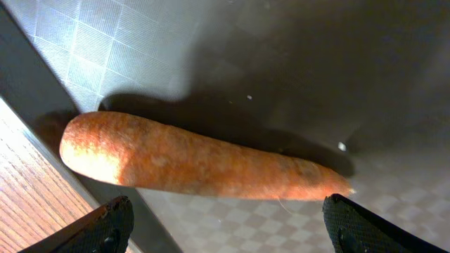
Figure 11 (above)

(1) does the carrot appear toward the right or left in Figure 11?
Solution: Left.
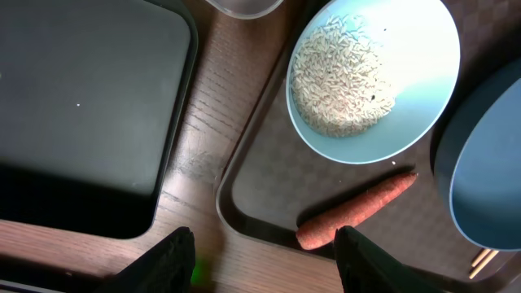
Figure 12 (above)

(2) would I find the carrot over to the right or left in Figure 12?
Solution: Right.
